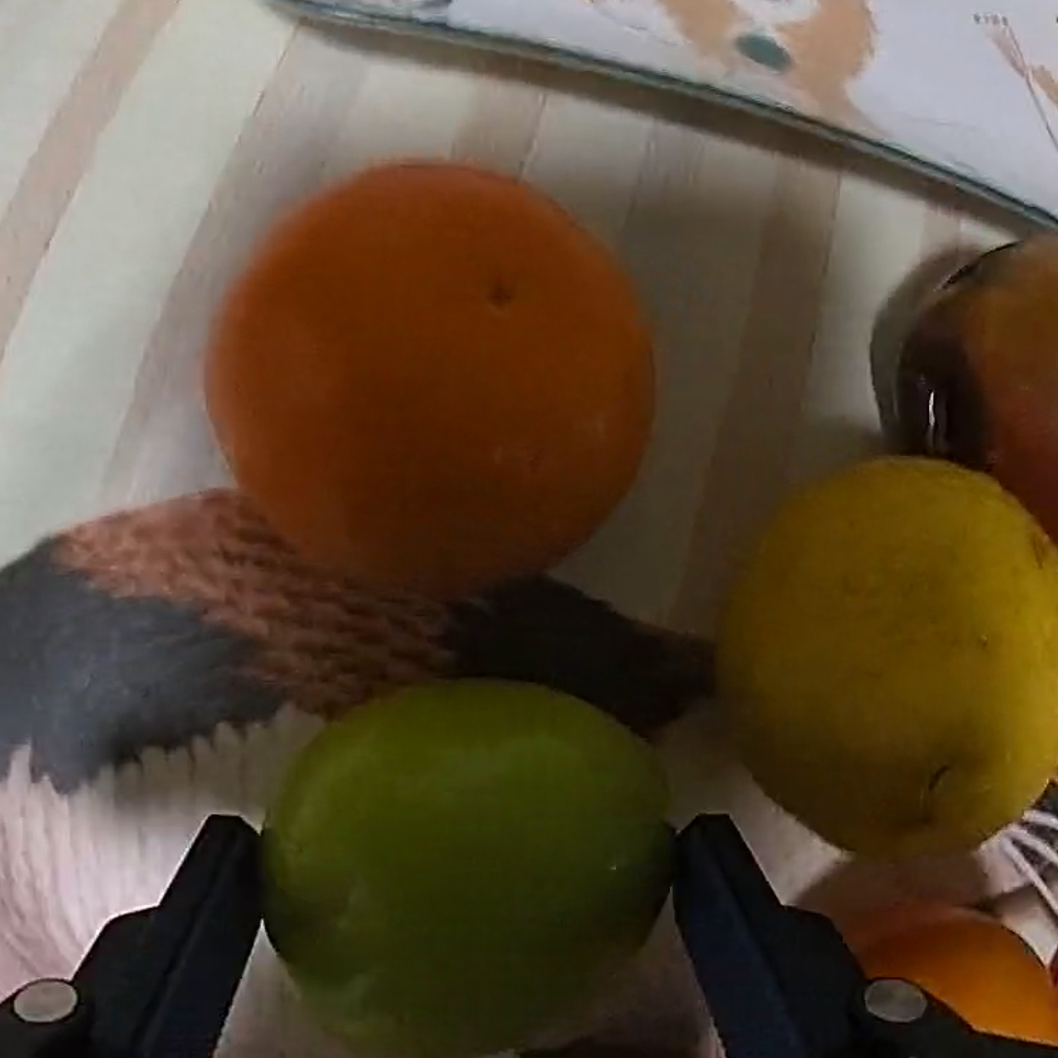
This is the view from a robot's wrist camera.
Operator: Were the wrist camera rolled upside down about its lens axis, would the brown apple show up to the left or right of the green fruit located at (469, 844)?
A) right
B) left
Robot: B
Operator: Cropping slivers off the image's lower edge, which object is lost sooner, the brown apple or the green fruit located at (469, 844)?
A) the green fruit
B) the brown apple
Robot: A
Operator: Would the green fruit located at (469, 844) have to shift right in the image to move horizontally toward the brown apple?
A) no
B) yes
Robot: B
